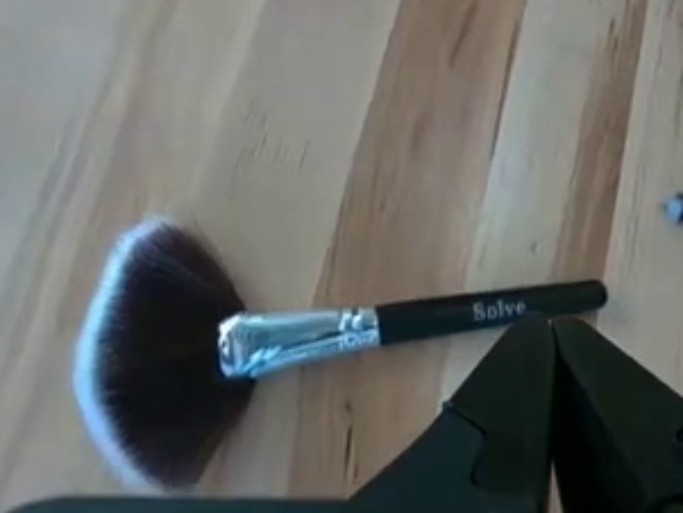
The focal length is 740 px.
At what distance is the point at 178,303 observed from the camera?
0.229m

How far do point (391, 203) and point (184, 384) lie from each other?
3.26 inches

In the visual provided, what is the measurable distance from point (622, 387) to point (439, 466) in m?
0.027

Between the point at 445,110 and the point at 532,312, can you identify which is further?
the point at 445,110

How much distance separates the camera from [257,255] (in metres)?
0.241

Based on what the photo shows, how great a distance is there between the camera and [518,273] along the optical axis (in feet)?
0.773

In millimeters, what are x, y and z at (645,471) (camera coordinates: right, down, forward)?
(26, 19, 61)

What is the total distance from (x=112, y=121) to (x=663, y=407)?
0.218 meters

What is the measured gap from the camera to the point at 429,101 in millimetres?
251

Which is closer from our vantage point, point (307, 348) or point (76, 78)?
point (307, 348)

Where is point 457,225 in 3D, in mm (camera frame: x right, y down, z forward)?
(38, -10, 240)

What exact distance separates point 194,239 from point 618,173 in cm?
14.2

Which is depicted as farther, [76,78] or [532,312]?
[76,78]

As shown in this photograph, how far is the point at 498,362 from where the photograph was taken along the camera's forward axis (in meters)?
0.086

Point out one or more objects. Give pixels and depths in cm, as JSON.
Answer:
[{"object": "fan brush", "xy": [250, 346], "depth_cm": 22.7}]

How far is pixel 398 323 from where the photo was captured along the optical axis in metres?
0.226

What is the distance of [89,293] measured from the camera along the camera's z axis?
0.791 feet

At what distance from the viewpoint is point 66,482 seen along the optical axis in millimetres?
228
